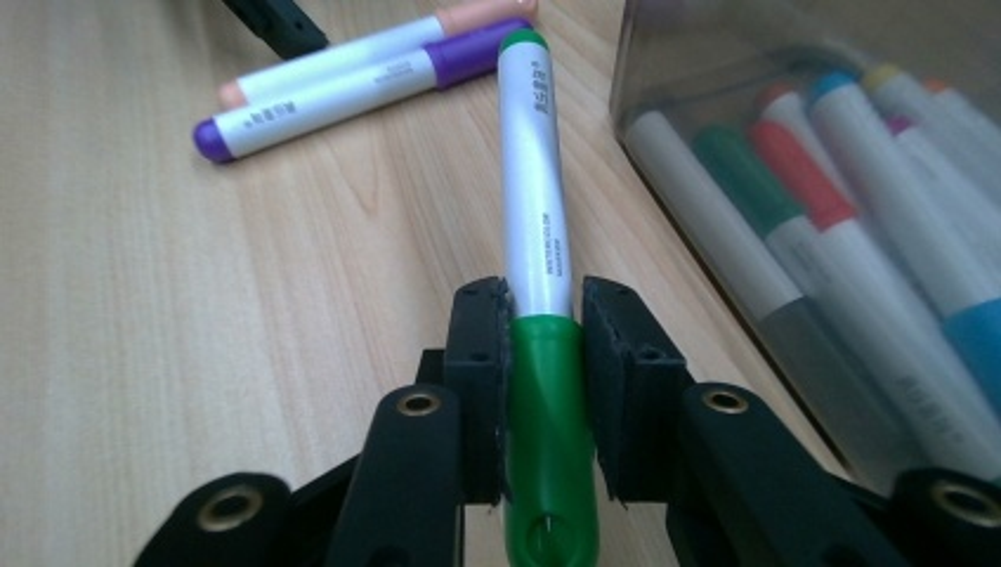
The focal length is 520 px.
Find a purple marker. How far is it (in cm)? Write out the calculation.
Pixel: (256, 126)
Endpoints: (357, 70), (371, 110)
Apparent span = sqrt((371 - 357)^2 + (110 - 70)^2) = 42 px
True span: about 1.5 cm
Depth = focal length * true span / apparent span = 520 * 1.5 / 42 = 18.6 cm
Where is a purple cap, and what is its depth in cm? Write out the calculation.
Pixel: (463, 53)
Endpoints: (475, 31), (488, 69)
Apparent span = sqrt((488 - 475)^2 + (69 - 31)^2) = 40 px
True span: about 1.5 cm
Depth = focal length * true span / apparent span = 520 * 1.5 / 40 = 19.5 cm
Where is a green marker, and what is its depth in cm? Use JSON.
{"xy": [551, 511], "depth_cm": 8.2}
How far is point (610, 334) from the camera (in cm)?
8.3
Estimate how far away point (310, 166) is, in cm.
18.8
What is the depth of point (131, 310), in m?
0.158
